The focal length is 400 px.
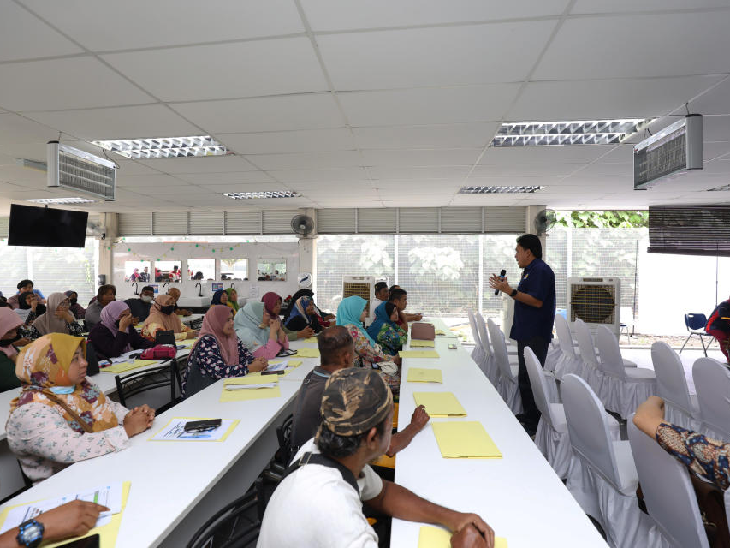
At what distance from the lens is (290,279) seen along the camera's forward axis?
8163 mm

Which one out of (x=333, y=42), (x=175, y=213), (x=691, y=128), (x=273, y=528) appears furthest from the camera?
(x=175, y=213)

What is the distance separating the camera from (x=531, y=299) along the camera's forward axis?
3256mm

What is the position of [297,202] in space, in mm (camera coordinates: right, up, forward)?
(-1241, 1308, 7218)

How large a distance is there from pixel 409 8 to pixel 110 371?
3.23 meters

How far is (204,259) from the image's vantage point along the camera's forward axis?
329 inches

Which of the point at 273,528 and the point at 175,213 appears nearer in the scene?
the point at 273,528

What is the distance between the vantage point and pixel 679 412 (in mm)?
2986

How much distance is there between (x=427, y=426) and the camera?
1932 millimetres

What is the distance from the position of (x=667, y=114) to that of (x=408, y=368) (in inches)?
109

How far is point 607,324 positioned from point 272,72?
19.5ft

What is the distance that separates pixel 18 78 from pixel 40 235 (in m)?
5.04

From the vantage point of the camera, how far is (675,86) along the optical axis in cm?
260

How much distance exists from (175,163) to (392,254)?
467 cm

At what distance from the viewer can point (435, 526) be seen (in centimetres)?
124

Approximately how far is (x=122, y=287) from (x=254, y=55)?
8.08m

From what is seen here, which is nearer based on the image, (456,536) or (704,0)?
(456,536)

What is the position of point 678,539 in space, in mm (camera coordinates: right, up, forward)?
(1163, -984, 1491)

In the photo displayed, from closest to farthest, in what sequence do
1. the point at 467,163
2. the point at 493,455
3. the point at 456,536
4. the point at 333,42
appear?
1. the point at 456,536
2. the point at 493,455
3. the point at 333,42
4. the point at 467,163

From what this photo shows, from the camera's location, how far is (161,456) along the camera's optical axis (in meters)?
1.64

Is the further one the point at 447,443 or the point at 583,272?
the point at 583,272

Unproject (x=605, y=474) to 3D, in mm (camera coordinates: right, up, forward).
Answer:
(1119, -935, 1863)

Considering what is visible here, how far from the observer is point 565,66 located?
2.33 metres
